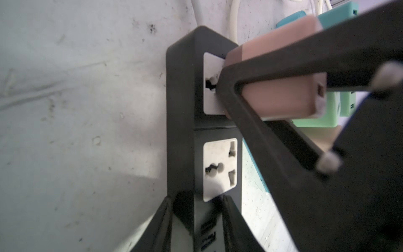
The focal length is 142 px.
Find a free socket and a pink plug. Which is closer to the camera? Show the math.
Free socket: at (215, 150), depth ≈ 9.2 cm
Pink plug: at (281, 96), depth ≈ 6.1 cm
Comparison: 6.1 < 9.2
Closer: pink plug
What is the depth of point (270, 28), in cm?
19.7
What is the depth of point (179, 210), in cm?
9.2
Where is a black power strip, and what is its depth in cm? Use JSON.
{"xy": [181, 122], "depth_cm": 8.9}
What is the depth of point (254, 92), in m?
0.069
